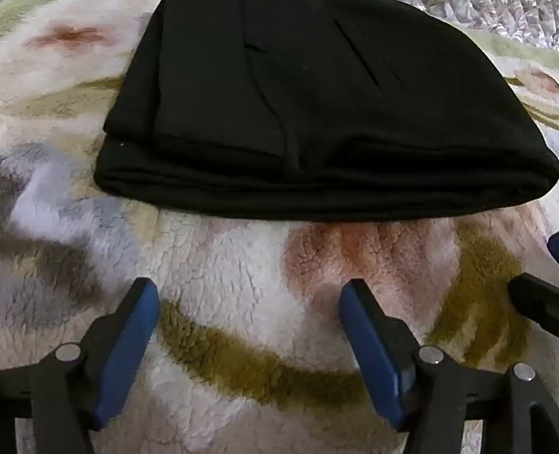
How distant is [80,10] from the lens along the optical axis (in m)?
0.209

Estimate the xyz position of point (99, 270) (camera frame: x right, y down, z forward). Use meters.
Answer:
(-0.062, 0.016, 0.109)

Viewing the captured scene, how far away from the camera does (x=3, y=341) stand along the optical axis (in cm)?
8.2

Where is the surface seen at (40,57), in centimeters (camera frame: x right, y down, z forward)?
(-15.1, -10.6, 16.3)

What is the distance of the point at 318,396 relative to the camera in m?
0.102

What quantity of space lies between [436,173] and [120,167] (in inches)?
4.98

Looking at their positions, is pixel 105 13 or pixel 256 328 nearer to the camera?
pixel 256 328

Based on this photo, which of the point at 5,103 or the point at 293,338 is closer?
the point at 293,338

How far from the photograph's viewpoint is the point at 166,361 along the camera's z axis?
100 mm

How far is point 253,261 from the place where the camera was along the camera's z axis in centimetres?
13.1

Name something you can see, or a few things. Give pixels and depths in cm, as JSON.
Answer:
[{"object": "fleecy floral blanket", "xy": [252, 442], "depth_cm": 8.9}, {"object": "black pants", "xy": [308, 110], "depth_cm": 13.7}]

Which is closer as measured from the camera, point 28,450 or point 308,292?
point 28,450

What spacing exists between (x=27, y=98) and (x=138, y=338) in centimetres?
15.0

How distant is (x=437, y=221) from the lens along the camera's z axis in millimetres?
144

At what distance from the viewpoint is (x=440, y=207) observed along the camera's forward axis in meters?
0.142

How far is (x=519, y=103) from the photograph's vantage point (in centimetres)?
14.5

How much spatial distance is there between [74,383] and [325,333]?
0.267ft
